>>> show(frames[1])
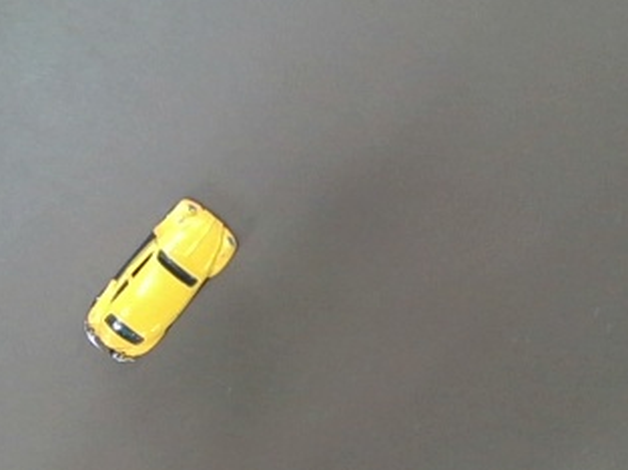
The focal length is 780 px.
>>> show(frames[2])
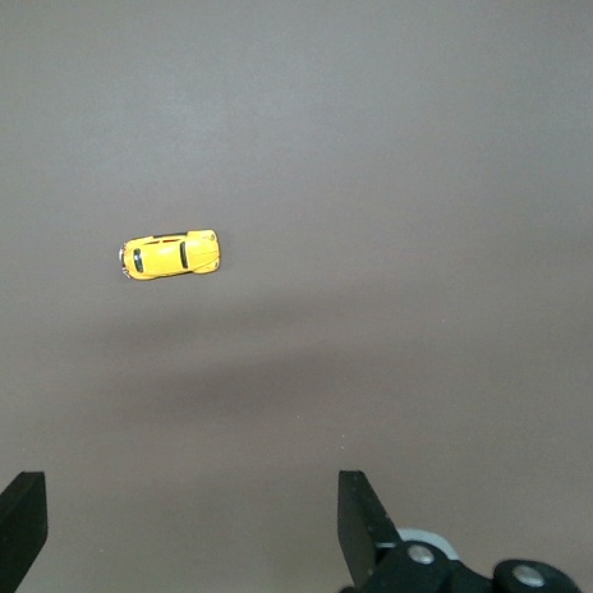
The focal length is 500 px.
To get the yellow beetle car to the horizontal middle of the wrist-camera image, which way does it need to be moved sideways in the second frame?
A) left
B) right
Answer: B
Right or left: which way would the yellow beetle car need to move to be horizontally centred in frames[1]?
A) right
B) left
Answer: A
